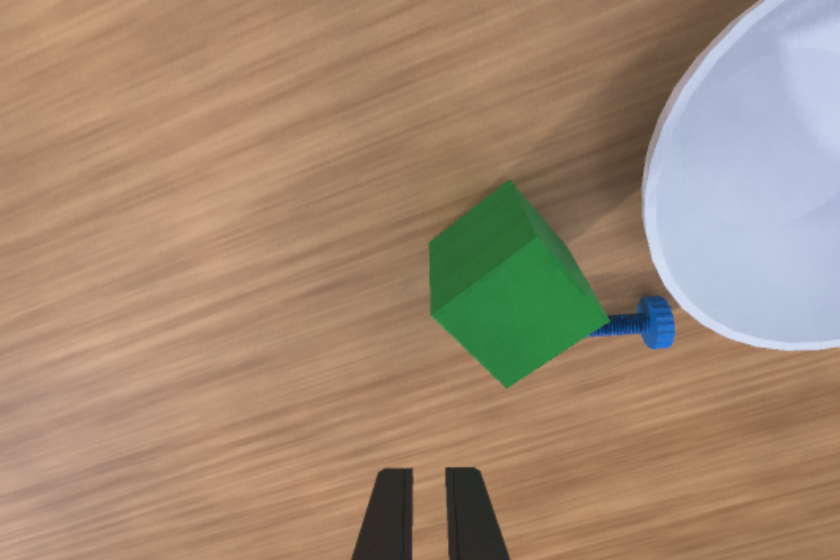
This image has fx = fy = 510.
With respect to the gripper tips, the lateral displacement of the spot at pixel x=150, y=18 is 8 cm to the left.
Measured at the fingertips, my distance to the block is 5 cm.
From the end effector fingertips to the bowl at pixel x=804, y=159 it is 16 cm.
